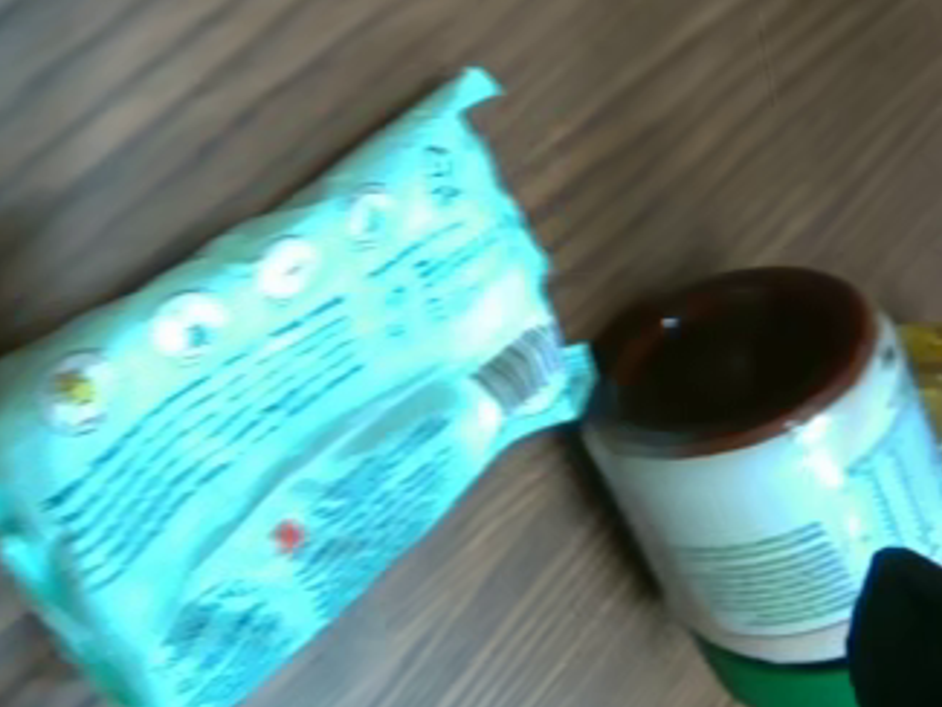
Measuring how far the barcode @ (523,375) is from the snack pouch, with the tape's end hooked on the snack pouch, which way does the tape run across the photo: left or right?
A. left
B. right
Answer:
B
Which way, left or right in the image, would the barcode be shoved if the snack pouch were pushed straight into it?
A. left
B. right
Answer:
B
